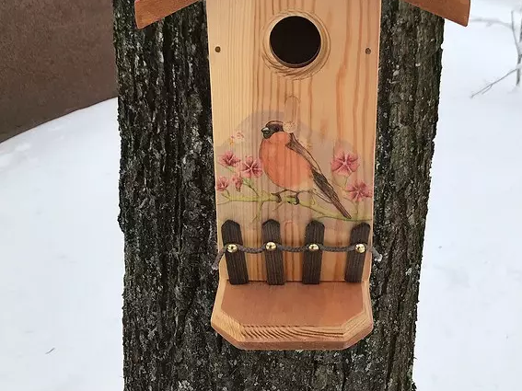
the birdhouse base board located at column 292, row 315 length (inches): 5
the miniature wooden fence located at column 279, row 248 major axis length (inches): 5
